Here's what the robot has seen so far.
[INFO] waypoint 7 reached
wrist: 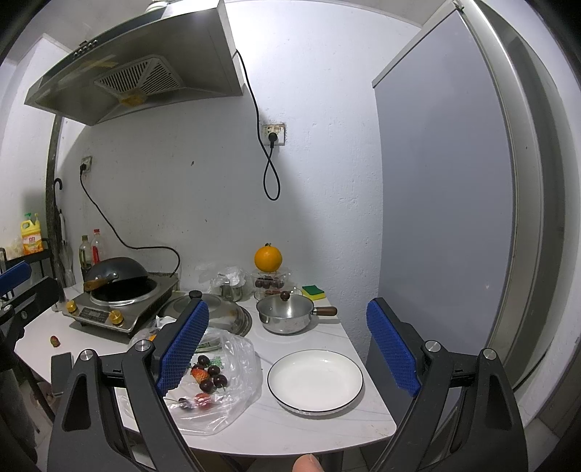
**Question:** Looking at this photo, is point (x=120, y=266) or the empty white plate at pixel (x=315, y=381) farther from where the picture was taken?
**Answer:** Between point (x=120, y=266) and the empty white plate at pixel (x=315, y=381), the object deeper in the scene is point (x=120, y=266).

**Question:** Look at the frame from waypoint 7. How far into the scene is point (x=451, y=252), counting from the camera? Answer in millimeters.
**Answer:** The z-distance from the camera to point (x=451, y=252) is 370 mm.

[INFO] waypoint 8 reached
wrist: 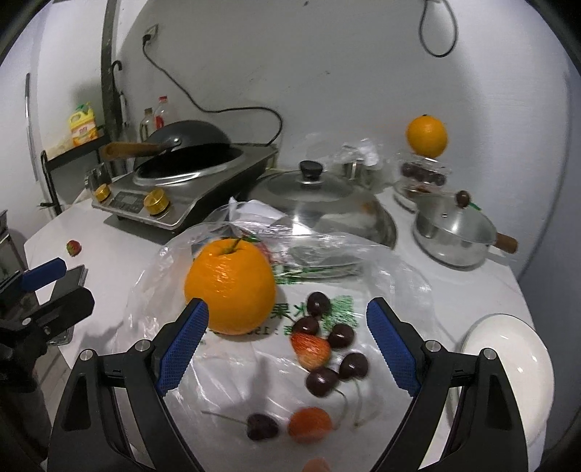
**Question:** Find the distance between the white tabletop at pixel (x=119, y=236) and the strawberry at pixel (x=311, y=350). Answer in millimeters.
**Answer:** The estimated distance from the strawberry at pixel (x=311, y=350) to the white tabletop at pixel (x=119, y=236) is 428 mm.

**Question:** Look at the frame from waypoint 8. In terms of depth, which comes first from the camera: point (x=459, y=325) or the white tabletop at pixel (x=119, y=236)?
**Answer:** For point (x=459, y=325) versus the white tabletop at pixel (x=119, y=236), closer to the camera is point (x=459, y=325).

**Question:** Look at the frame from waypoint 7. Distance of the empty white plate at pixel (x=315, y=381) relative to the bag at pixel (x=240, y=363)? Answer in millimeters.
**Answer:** Measured point to point, the bag at pixel (x=240, y=363) and the empty white plate at pixel (x=315, y=381) are 156 mm apart.

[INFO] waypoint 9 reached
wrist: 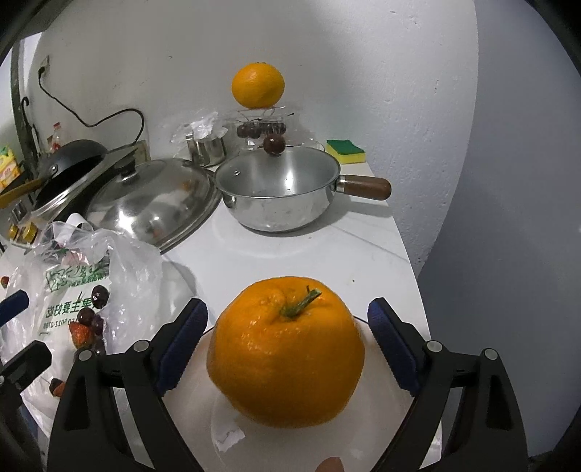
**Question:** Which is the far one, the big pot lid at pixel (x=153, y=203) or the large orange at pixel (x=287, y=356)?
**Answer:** As for the big pot lid at pixel (x=153, y=203) and the large orange at pixel (x=287, y=356), the farther away is the big pot lid.

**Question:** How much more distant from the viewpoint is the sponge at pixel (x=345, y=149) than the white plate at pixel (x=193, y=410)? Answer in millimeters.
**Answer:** Compared with the white plate at pixel (x=193, y=410), the sponge at pixel (x=345, y=149) is farther from the lens by 326 mm.

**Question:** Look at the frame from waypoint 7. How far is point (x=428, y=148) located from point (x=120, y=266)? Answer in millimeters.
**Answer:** The distance of point (x=428, y=148) from point (x=120, y=266) is about 1013 mm.

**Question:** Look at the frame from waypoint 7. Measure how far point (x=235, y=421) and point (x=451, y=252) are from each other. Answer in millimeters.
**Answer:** Point (x=235, y=421) and point (x=451, y=252) sit about 523 mm from each other.

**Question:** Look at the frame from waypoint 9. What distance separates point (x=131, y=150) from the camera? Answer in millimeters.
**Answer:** The distance from the camera to point (x=131, y=150) is 454 mm.

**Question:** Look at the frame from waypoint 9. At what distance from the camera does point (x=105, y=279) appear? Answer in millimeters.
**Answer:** The camera is separated from point (x=105, y=279) by 233 mm.

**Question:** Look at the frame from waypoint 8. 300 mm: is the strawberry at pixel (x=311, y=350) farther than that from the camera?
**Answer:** No

